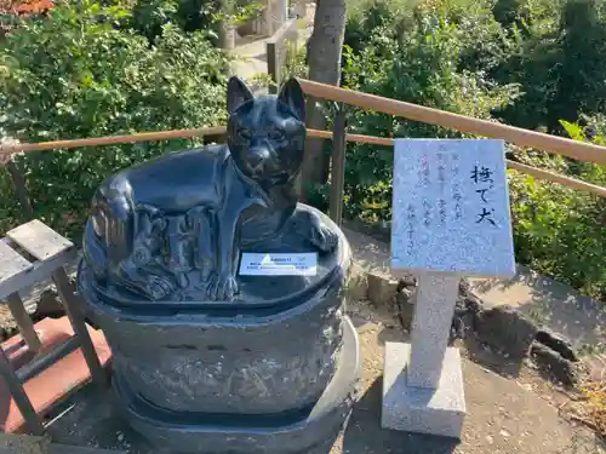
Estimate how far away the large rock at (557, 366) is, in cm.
340.6
